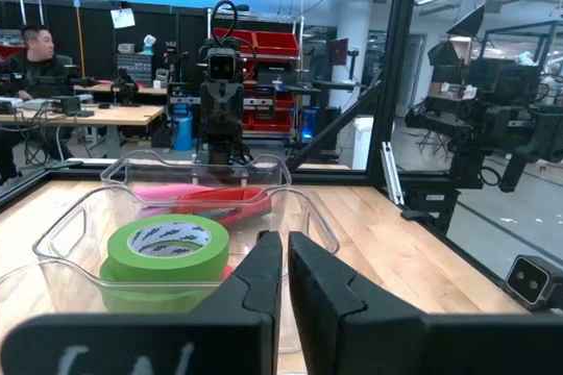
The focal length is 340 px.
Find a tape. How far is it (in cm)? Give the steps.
Location: (170, 248)
Opposite edges: (107, 248), (227, 248)
Size in the image = 227 - 107 = 120 px
Actual size ≈ 11.5 cm
Distance = focal length × actual size / size in the image = 340 × 11.5 / 120 = 32.6 cm
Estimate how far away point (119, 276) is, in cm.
30.5
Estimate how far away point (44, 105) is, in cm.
206.5
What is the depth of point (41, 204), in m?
0.599
